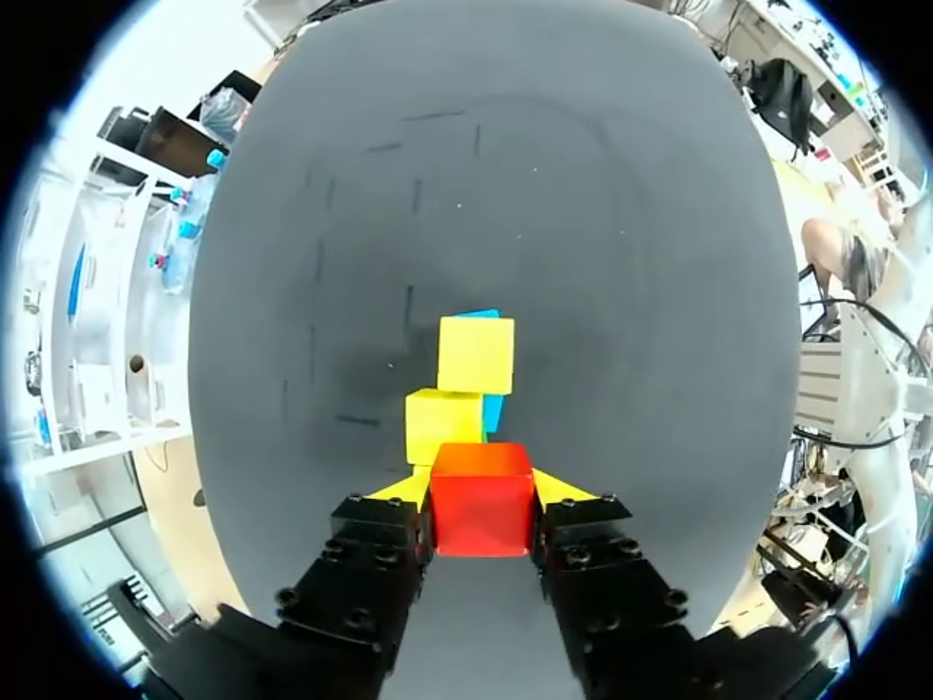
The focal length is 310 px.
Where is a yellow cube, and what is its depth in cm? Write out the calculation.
Location: (477, 346)
Opposite edges: (438, 353), (511, 356)
Apparent size = sqrt((511 - 438)**2 + (356 - 353)**2) = 73 px
Real size ~ 2.9 cm
Distance = focal length * real size / apparent size = 310 * 2.9 / 73 = 12.3 cm
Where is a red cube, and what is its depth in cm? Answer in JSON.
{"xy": [481, 480], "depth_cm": 9.0}
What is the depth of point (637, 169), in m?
0.198
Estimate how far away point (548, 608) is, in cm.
21.1
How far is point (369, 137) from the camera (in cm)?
21.8
